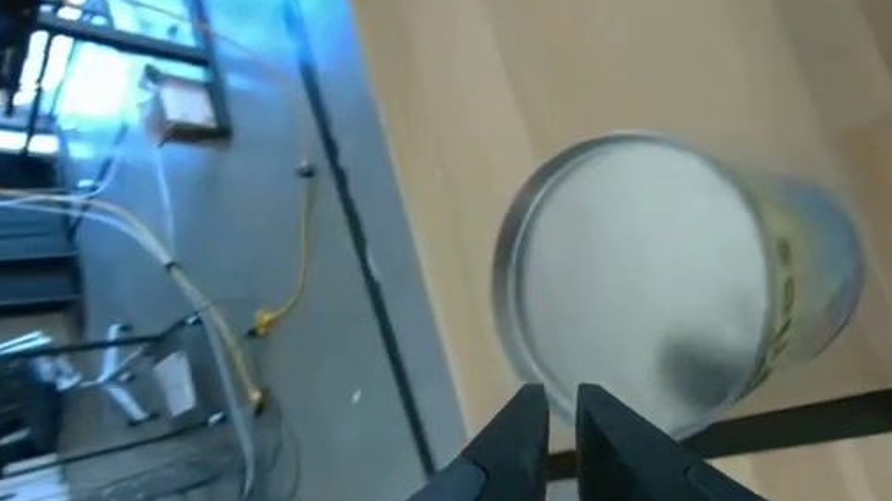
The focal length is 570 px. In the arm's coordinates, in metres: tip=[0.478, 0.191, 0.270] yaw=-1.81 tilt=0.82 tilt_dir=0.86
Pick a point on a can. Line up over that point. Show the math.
Can: pixel (643, 271)
Going straight down, the gripper lands at: (871, 341)
Gap right in the image ~ 0.006 m (measured in the arm's xy plane; from this camera angle, the point appears left of the landing spot)
Gap up in the image ~ 0.027 m
Image right, in the arm's axes = (cos(yaw), sin(yaw)) = (cos(-1.81), sin(-1.81)) = (-0.237, -0.972)
Image up, in the arm's axes = (-sin(yaw), cos(yaw)) = (0.972, -0.237)
Move = gap right * image right + gap up * image up = 0.006 * (-0.237, -0.972) + 0.027 * (0.972, -0.237) = (0.025, -0.012) m
New position = tip + move = (0.478, 0.191) + (0.025, -0.012) = (0.503, 0.179) m
Length of the move = sqrt(0.025**2 + (-0.012)**2) = 0.028 m
Lined up before the move (within 0.02 m)? 0.028 >= 0.02, so no
